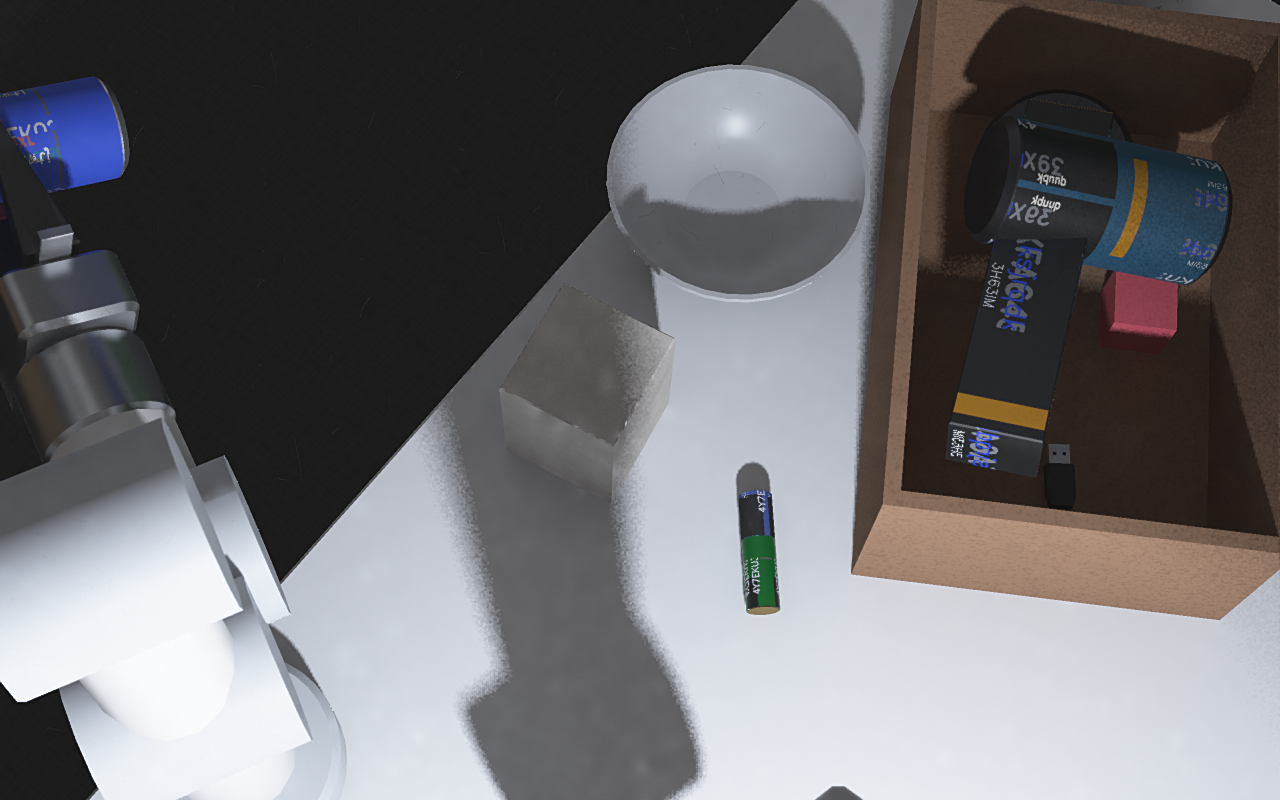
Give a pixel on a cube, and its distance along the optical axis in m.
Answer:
(1137,313), 1.059 m

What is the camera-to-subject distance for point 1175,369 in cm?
108.5

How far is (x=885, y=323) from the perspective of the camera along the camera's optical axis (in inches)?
40.08

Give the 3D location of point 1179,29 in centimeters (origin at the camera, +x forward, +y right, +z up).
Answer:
(103.6, 29.1, 20.0)

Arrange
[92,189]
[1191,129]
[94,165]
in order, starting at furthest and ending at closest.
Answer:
[92,189] → [1191,129] → [94,165]

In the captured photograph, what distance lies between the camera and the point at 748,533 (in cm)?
102.9

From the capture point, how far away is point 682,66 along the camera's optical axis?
1958 millimetres

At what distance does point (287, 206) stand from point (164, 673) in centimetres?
118.4

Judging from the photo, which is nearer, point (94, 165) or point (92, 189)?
point (94, 165)

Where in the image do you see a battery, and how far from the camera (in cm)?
(759, 552), 102.3 cm

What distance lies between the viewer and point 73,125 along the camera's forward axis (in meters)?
0.961

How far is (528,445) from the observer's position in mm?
1032

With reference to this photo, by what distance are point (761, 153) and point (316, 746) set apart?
42.6cm

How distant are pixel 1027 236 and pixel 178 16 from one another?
1.240 metres

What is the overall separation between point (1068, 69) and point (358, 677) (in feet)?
1.701

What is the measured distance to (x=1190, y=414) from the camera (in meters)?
1.075

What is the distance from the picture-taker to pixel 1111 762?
100.5 cm

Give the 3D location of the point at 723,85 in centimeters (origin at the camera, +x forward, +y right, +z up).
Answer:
(110.5, 4.8, 18.1)

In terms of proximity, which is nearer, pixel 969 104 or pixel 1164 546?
pixel 1164 546
